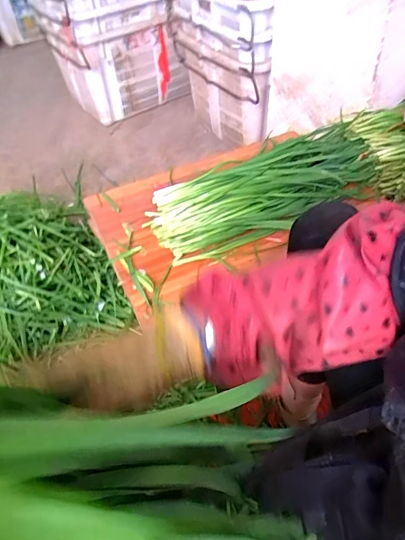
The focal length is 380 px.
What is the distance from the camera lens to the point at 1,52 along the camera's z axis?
1.861m

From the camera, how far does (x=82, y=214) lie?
1.180 metres

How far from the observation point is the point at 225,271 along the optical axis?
0.668m

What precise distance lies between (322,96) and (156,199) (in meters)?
0.514

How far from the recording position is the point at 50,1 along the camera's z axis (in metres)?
1.054

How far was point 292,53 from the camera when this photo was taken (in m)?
0.997

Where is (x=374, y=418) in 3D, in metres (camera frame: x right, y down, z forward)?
(0.164, 0.141, 0.366)

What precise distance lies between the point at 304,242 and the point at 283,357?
0.292 meters

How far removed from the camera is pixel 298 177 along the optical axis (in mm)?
727

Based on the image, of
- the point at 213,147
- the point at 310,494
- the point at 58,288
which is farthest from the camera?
the point at 213,147

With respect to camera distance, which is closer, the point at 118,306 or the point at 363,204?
the point at 363,204

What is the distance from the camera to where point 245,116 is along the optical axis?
1147 mm

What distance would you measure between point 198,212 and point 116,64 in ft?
3.020

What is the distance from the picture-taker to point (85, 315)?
0.861 metres

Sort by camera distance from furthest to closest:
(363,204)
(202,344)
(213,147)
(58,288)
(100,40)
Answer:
1. (213,147)
2. (100,40)
3. (58,288)
4. (363,204)
5. (202,344)

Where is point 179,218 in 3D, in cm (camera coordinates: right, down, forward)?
(-4.1, -9.0, 67.6)

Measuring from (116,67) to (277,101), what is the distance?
0.610m

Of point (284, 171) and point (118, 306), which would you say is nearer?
point (284, 171)

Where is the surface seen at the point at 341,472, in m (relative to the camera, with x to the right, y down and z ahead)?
(0.112, 0.163, 0.309)

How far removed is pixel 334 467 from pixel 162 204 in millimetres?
535

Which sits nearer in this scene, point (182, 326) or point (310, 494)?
point (182, 326)

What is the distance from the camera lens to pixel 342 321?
0.972ft

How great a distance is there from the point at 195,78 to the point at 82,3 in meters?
0.390
